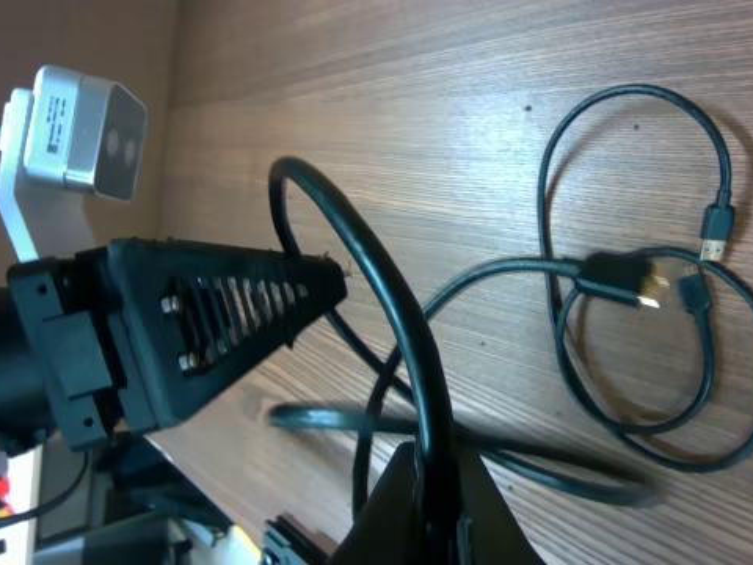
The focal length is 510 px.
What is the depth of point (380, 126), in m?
0.474
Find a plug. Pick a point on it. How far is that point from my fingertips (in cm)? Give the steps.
Where the fingertips would meet: at (437, 467), depth ≈ 9.5 cm
Plug: at (617, 277), depth ≈ 32.2 cm
Ahead = object depth − fingertip depth = 32.2 − 9.5 = 22.7 cm
Right of the fingertips ≈ 11.3 cm
Down from the fingertips ≈ -3.7 cm
Distance = √(ahead² + right² + down²) = √(22.7² + 11.3² + (-3.7)²) = 25.6 cm
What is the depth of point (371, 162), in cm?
48.1
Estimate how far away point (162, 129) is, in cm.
75.3
